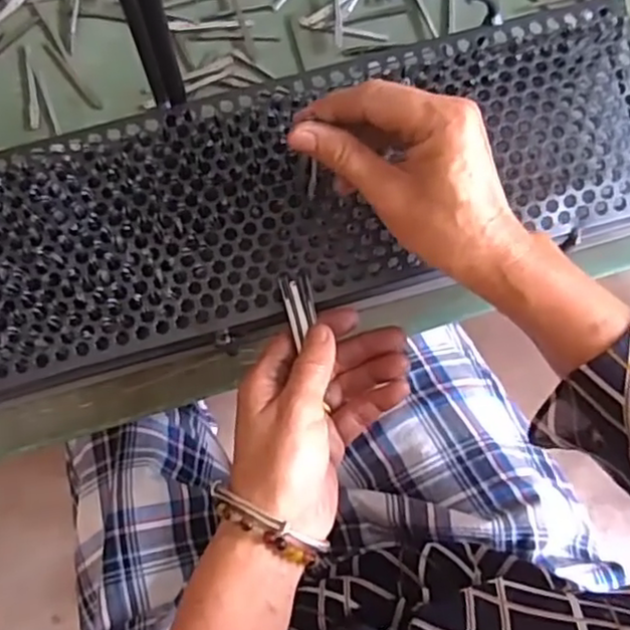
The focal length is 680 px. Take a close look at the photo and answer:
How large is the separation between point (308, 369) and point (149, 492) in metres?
0.209

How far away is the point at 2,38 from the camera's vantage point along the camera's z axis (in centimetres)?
49.1

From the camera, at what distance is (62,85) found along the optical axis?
48.8 cm

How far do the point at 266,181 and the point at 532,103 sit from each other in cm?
17.0

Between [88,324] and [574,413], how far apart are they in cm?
27.1

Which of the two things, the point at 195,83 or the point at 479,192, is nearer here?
the point at 479,192

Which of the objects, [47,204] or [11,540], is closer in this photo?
[47,204]

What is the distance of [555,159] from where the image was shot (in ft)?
1.358

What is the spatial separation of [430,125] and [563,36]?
17.9 centimetres

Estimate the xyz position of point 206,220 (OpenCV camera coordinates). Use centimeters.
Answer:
(-6.5, -5.6, 39.8)

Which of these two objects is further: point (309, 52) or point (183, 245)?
point (309, 52)

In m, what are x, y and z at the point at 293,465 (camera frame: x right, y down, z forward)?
(-0.011, 0.072, 0.325)

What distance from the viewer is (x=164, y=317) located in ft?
1.269

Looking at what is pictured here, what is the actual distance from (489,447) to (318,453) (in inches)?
8.05

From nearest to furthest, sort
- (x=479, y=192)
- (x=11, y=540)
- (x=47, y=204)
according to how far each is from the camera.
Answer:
(x=479, y=192), (x=47, y=204), (x=11, y=540)

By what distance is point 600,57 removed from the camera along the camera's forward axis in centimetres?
42.9

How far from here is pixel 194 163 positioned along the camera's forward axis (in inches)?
15.78

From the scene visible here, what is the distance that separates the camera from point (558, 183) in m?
0.412

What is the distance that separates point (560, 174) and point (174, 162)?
0.761 feet

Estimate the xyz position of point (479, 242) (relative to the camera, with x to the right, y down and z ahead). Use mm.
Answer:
(78, -35, 326)

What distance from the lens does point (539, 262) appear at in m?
0.332

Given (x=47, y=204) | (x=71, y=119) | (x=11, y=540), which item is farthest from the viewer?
(x=11, y=540)

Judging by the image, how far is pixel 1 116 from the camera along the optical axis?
1.580 feet
